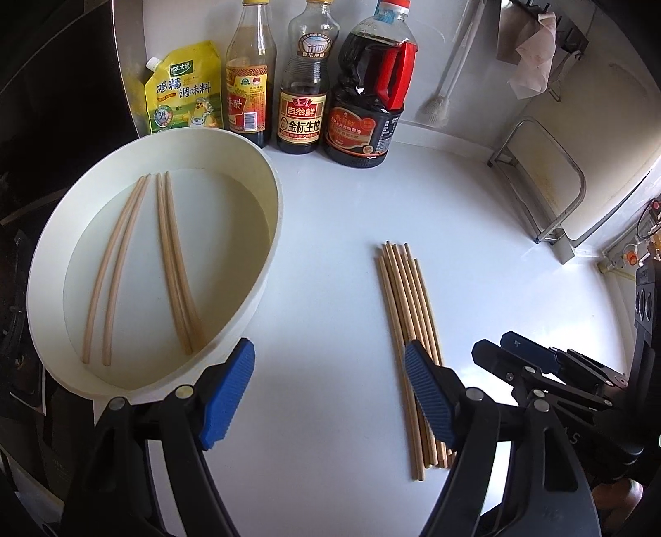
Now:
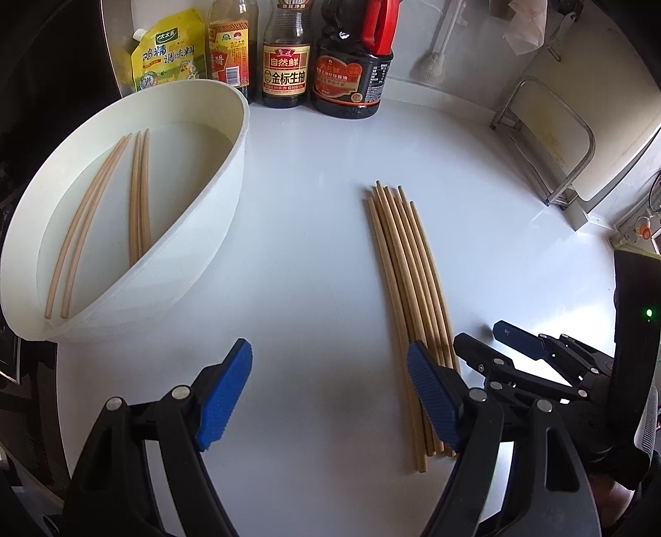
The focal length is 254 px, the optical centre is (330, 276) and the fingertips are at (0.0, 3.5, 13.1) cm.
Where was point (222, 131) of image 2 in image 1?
[244, 185]
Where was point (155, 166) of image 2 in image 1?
[180, 211]
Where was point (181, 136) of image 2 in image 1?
[204, 183]
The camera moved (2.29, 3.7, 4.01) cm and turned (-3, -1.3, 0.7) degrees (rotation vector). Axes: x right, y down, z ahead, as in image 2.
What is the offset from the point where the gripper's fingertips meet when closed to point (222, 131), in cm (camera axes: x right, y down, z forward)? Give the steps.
Match in image 1: (244, 185)
Lens distortion: too large to triangulate
Estimated depth: about 22.1 cm
Right of the camera: about -11.5 cm
Down from the camera: about -15.4 cm
Offset = (right, down, depth) - fingertips = (-11.5, -15.4, 22.1) - (0.0, 3.5, 13.1) = (-11.5, -18.9, 9.0) cm
If I closed now, would that point be between the fingertips? no
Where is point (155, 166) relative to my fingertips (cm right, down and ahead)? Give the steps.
Match in image 1: (180, 211)
Lens distortion: too large to triangulate
Estimated depth: about 19.4 cm
Right of the camera: about -17.7 cm
Down from the camera: about -11.2 cm
Offset = (right, down, depth) - fingertips = (-17.7, -11.2, 19.4) - (0.0, 3.5, 13.1) = (-17.7, -14.7, 6.3) cm
If I closed now, would that point be between the fingertips? no
